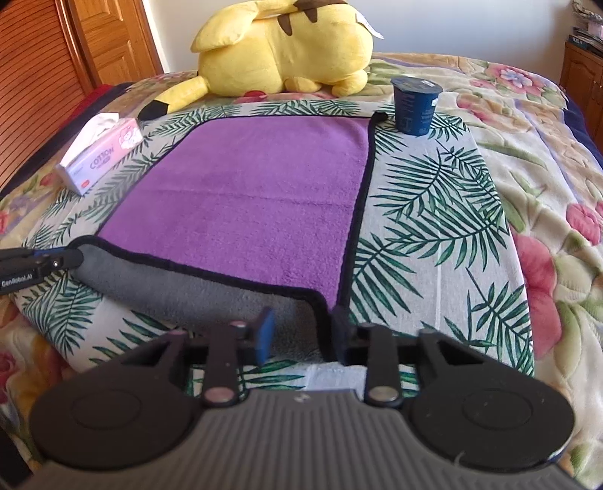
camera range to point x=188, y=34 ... 129 centimetres
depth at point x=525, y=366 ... 14 centimetres
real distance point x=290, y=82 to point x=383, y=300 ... 49 centimetres
